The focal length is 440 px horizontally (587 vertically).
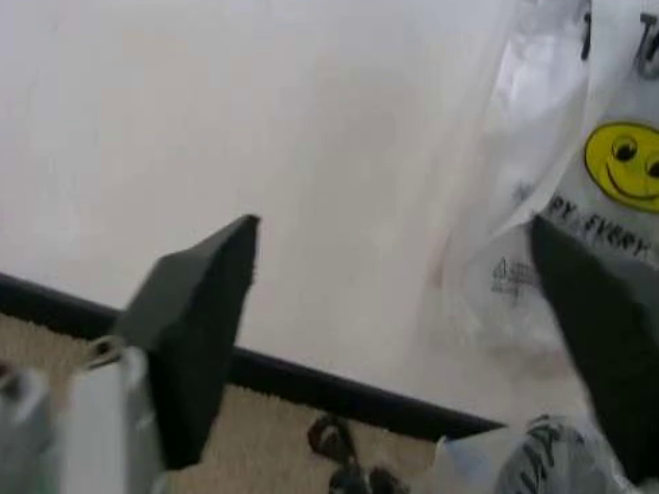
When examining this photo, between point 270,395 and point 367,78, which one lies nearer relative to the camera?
point 367,78

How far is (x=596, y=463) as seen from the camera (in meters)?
0.320

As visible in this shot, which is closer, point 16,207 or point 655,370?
point 655,370

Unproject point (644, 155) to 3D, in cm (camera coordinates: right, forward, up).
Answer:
(30.5, 39.9, 6.6)

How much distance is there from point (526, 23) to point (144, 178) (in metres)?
0.410

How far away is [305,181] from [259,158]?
5.2cm

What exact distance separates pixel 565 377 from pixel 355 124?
0.370m

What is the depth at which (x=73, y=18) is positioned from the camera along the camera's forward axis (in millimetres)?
436

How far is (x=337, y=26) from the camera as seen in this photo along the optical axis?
413 millimetres

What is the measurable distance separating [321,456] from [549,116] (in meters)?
0.402

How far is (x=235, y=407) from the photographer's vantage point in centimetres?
58.1

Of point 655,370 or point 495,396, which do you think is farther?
point 495,396

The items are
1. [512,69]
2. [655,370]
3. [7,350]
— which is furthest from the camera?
[7,350]

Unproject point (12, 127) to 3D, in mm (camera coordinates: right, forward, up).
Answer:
(-342, 489, 97)

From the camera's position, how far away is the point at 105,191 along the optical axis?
1.672ft

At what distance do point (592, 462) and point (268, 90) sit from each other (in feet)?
1.238

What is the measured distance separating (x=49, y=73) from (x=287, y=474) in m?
0.424

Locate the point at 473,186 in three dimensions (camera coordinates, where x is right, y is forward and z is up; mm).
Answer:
(141, 416, 44)

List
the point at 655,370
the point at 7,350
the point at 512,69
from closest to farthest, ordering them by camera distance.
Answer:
the point at 655,370 → the point at 512,69 → the point at 7,350

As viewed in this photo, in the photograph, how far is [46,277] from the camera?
56.7 cm

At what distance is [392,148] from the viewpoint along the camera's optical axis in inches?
17.90

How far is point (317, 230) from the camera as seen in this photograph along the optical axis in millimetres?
503

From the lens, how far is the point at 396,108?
0.438 metres
